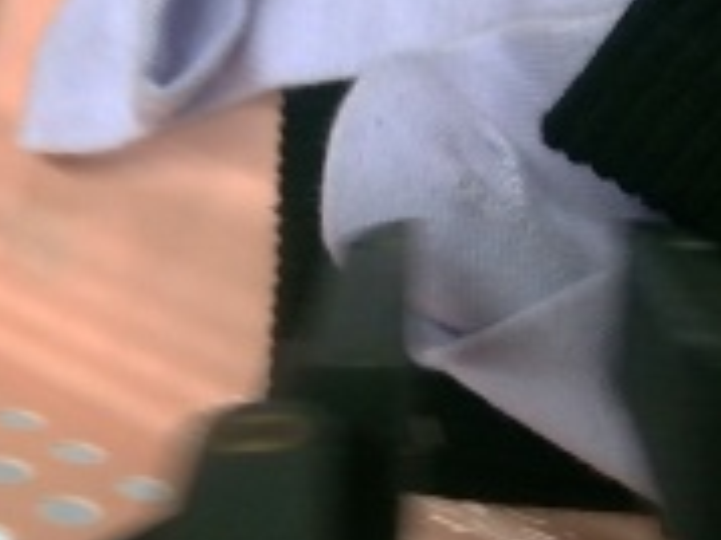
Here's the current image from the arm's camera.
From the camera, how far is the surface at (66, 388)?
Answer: 17.9 centimeters
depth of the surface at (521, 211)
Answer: 9.3 centimeters
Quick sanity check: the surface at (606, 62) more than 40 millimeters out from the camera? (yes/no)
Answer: yes
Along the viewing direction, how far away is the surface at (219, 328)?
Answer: 16.5 centimeters
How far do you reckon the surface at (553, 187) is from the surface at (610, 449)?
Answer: 2.9 centimeters
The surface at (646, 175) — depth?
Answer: 8.1 centimeters
